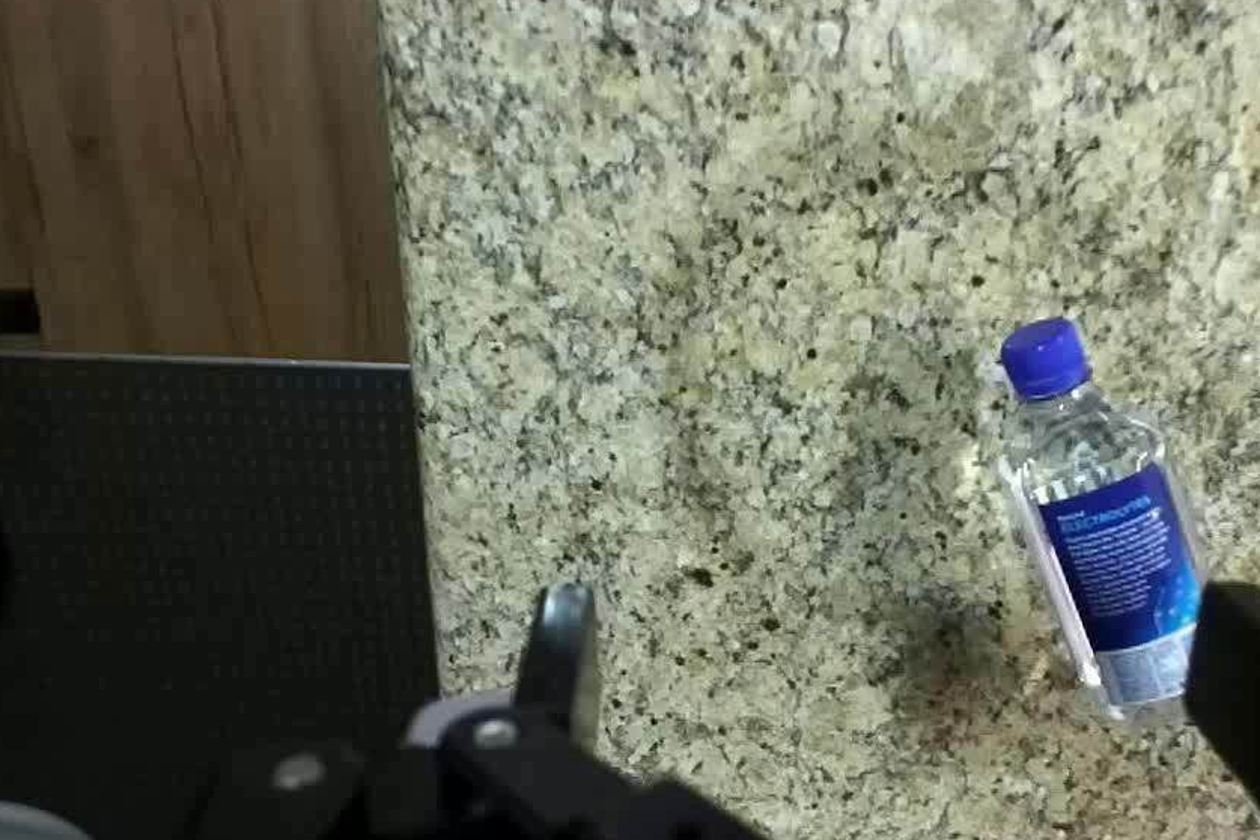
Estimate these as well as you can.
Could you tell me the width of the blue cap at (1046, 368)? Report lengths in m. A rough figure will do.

0.03 metres

